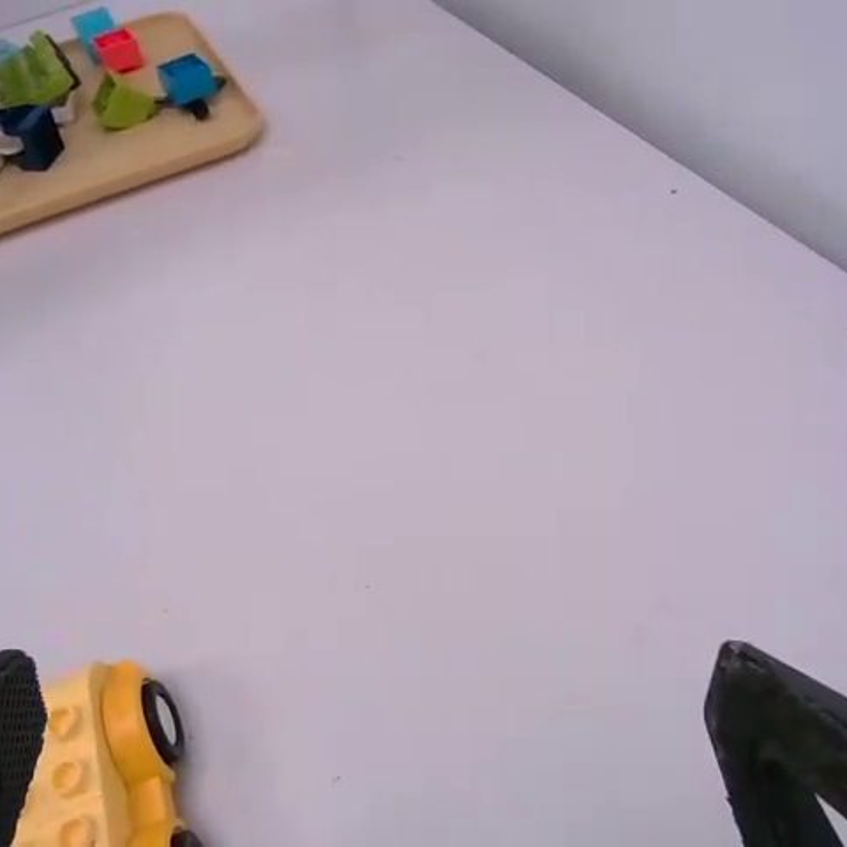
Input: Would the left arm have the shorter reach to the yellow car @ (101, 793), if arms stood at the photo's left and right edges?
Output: Yes
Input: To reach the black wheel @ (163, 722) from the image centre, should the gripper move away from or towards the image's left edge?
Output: Towards
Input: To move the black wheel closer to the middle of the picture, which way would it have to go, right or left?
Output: Right
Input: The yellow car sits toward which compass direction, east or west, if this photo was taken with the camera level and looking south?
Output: East
